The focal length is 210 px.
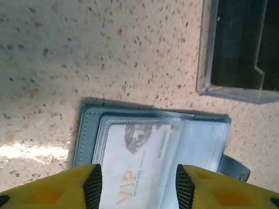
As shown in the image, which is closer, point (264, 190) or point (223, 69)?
point (264, 190)

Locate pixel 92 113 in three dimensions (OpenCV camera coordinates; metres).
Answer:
(-0.030, 0.005, 0.133)

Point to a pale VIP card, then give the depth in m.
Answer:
(130, 168), 0.155 m

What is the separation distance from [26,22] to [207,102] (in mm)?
157

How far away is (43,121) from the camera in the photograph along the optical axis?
12.5 centimetres

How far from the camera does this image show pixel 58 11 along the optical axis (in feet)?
0.37

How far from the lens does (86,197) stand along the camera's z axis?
0.07m

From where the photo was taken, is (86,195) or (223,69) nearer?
(86,195)

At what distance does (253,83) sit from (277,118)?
0.492 feet

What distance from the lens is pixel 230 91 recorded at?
7.03 inches

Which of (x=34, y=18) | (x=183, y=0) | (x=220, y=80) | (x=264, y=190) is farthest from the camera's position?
(x=220, y=80)

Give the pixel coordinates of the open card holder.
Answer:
(86,130)

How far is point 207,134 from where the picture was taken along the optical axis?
0.640ft

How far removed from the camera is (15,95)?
0.11 m

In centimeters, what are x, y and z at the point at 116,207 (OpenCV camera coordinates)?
(-1.7, 7.7, 15.9)

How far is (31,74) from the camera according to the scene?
11.5cm

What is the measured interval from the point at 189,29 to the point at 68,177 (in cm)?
13.7

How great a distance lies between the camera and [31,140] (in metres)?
0.12

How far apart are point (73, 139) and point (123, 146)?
34 millimetres
